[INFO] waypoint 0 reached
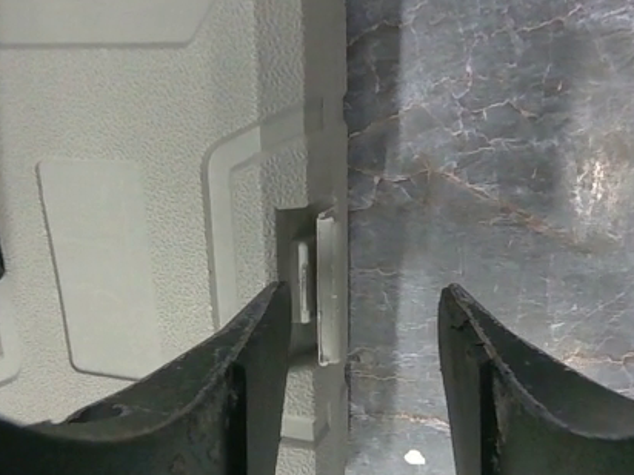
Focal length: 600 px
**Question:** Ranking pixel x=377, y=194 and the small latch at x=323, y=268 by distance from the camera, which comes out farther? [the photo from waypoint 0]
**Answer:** Pixel x=377, y=194, by depth.

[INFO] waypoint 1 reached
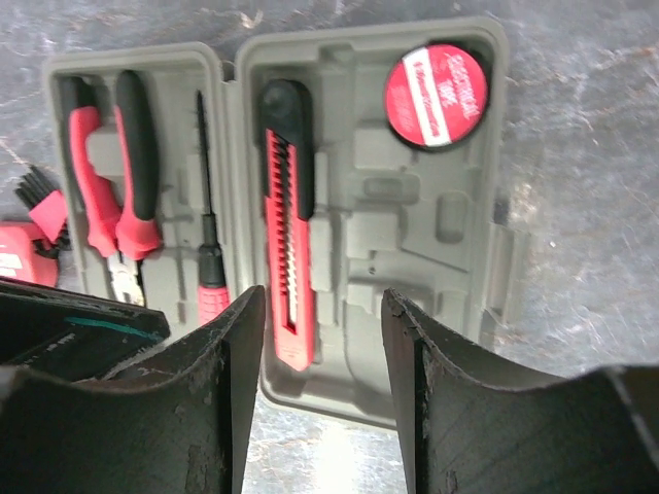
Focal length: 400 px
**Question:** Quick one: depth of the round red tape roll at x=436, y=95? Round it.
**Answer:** I'd say 0.17 m.

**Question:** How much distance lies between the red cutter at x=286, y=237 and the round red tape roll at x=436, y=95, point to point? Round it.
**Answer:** They're about 0.10 m apart.

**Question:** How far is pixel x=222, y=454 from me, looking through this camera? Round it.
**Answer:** Its depth is about 0.09 m.

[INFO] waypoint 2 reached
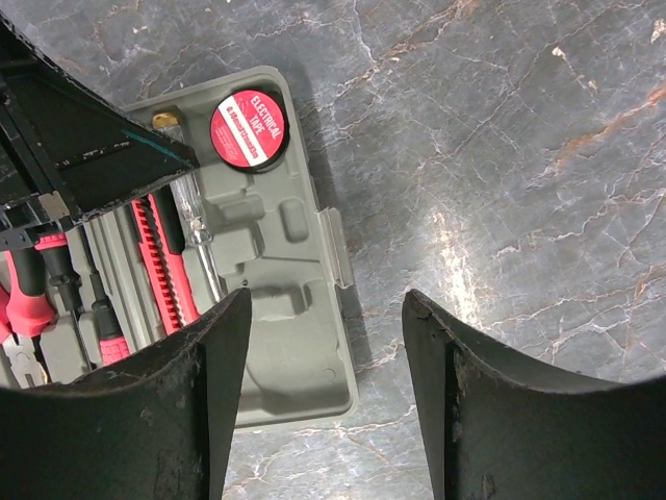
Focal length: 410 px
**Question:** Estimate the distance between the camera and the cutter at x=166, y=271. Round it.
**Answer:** 0.25 m.

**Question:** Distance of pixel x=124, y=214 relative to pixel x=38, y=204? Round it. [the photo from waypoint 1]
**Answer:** Just about 0.10 m.

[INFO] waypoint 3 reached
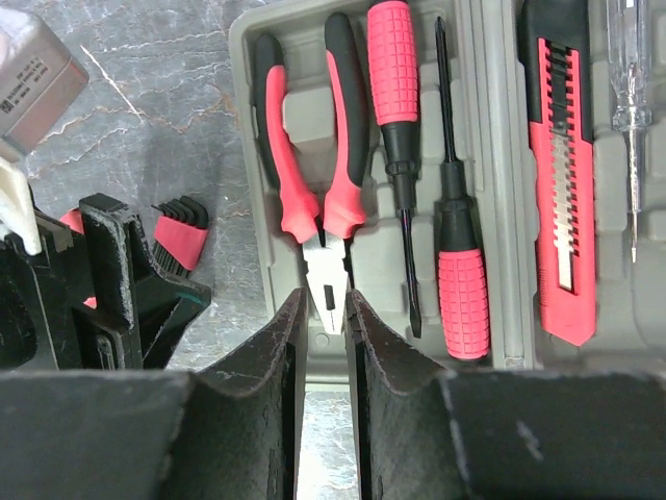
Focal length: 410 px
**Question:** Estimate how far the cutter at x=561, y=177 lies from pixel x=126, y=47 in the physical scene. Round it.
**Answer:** That's roughly 0.26 m.

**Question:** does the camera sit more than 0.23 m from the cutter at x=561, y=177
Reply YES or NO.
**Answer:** NO.

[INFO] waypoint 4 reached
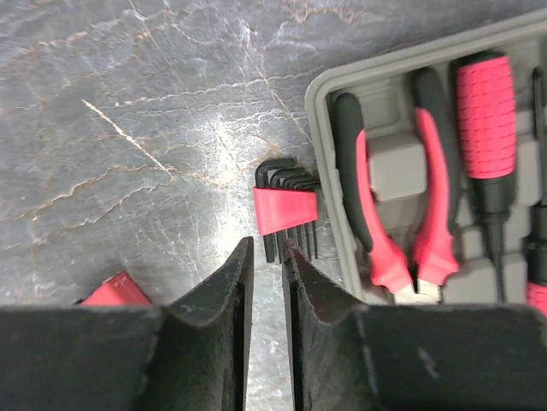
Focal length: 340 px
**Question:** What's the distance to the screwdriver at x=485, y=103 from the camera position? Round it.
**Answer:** Approximately 0.15 m.

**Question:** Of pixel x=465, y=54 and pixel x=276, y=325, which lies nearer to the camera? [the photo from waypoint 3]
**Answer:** The closer one is pixel x=276, y=325.

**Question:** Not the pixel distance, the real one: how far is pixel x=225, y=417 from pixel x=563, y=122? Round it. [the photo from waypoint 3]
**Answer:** Estimated: 0.19 m.

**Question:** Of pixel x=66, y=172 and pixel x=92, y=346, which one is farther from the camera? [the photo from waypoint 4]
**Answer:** The farther one is pixel x=66, y=172.

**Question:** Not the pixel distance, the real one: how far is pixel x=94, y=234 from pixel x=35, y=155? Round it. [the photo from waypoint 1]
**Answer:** That's roughly 0.09 m.

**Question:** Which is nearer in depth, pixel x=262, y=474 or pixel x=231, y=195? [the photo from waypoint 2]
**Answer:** Pixel x=231, y=195, by the look of it.

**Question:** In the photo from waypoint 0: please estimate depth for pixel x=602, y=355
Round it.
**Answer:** Its depth is about 0.18 m.

